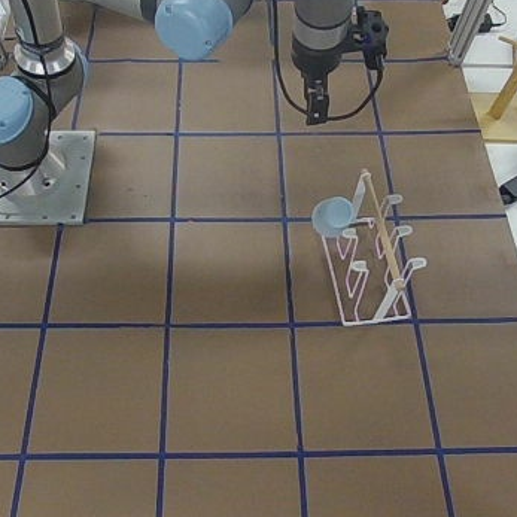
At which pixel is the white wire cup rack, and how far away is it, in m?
(370, 277), 1.111 m
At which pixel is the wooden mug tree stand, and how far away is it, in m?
(507, 112), 1.400 m
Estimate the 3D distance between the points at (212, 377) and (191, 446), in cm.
12.5
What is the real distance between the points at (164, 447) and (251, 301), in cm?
31.6
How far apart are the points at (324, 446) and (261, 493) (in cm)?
13.4
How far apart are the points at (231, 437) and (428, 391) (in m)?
0.365
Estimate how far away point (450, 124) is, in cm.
130.3
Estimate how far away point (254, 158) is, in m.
1.261
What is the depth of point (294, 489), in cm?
91.6
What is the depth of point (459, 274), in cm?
111.0
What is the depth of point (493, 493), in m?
0.910
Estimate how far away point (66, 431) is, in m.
0.968
